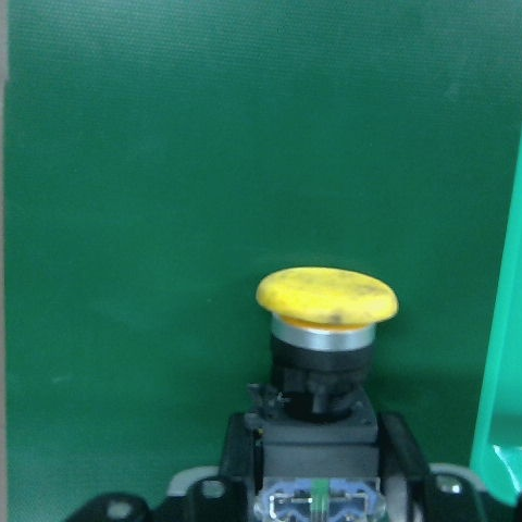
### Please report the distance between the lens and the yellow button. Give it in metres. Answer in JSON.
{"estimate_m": 0.140}

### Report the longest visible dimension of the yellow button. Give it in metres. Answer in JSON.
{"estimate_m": 0.040}

